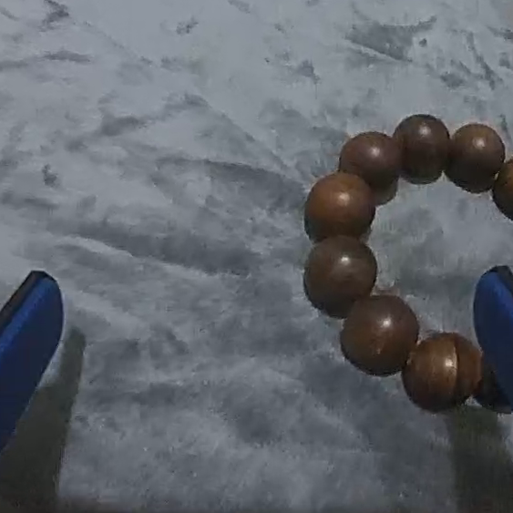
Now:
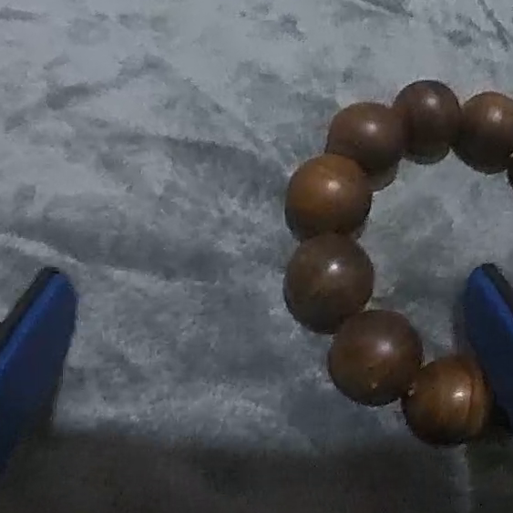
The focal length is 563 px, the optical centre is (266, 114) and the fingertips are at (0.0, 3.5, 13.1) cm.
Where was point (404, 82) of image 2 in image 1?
[402, 116]
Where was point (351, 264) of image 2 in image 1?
[360, 258]
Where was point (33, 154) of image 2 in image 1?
[92, 172]
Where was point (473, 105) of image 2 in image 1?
[460, 135]
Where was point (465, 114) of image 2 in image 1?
[453, 142]
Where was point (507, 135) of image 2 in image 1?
[490, 159]
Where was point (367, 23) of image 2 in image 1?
[373, 68]
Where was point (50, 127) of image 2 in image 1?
[106, 150]
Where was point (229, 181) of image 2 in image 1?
[259, 196]
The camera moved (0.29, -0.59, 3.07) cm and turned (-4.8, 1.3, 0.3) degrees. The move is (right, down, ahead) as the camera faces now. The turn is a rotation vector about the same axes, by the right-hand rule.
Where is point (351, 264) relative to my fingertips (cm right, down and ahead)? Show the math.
Same point in image 1: (360, 258)
Lens distortion: small
Corrected for the turn = (360, 258) rotated by (4.8, -1.3, -0.3) degrees = (346, 208)
Parallax in y = 208 - 264 = -56 px
Pixels from centre = 208 - 114 = 94 px
Depth = (focal length * move down - pixels from centre * move ahead) / parallax = (563 * (-0.59) - 94 * 3.07) / (-56) = (-332.17 - 288.58) / (-56) = -620.75 / (-56) = 11.1 cm
Right of the camera = (x - centre x) * depth / focal length = (351 - 266) * 11.1 / 563 = 1.7 cm
Down from the camera = (y - centre y) * depth / focal length = (264 - 114) * 11.1 / 563 = 3.0 cm
From the fingertips = (right, down, depth) - fingertips = (1.7, 3.0, 11.1) - (0.0, 3.5, 13.1) = (1.7, -0.5, -2.0) cm
If I closed now, would that point be between the fingertips? yes
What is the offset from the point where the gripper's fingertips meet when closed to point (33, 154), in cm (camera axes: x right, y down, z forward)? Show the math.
Same point in image 1: (92, 172)
Lens distortion: too large to triangulate
Estimated depth ~ 13.8 cm
Right of the camera ~ -6.1 cm
Down from the camera ~ 1.0 cm
From the fingertips = (right, down, depth) - fingertips = (-6.1, 1.0, 13.8) - (0.0, 3.5, 13.1) = (-6.1, -2.5, 0.7) cm
If I closed now, would that point be between the fingertips? no
